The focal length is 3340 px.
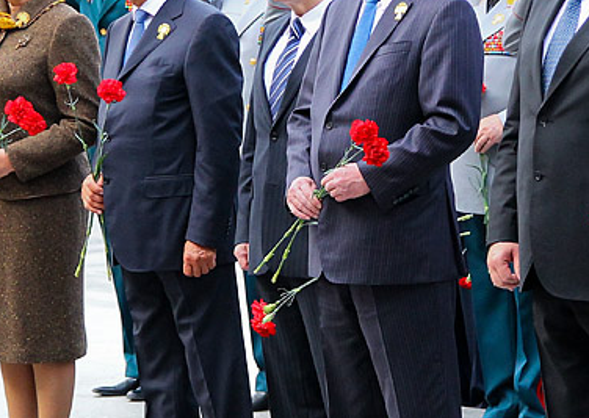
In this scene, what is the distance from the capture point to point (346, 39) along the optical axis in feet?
33.1

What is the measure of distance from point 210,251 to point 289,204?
1245 mm

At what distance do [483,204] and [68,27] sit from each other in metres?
3.50

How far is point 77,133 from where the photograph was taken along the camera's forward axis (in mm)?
11725

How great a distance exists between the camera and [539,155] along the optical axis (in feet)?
30.2

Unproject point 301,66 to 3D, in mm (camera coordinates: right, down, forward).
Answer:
(23, -458, 10753)

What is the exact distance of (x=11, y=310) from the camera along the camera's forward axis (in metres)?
11.8

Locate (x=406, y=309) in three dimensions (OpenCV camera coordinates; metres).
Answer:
(0.33, 0.30, 9.86)

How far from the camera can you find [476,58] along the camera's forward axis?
981 centimetres

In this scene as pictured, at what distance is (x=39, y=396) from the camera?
39.2ft

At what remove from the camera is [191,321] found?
11.4 metres

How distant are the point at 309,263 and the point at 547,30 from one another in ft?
4.20

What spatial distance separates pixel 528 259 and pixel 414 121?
2.46ft

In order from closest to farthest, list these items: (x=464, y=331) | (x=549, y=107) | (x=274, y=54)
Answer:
(x=549, y=107)
(x=274, y=54)
(x=464, y=331)

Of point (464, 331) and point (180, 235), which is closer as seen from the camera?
point (180, 235)

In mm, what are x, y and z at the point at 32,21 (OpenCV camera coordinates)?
(-931, -667, 11899)

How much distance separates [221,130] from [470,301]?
13.6 ft

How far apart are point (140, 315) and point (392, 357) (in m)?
2.00

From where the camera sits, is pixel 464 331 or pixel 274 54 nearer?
pixel 274 54

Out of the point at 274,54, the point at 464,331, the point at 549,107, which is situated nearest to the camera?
the point at 549,107

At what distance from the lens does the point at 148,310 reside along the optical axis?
459 inches

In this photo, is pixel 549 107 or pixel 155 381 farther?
pixel 155 381

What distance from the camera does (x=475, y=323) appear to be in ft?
49.6
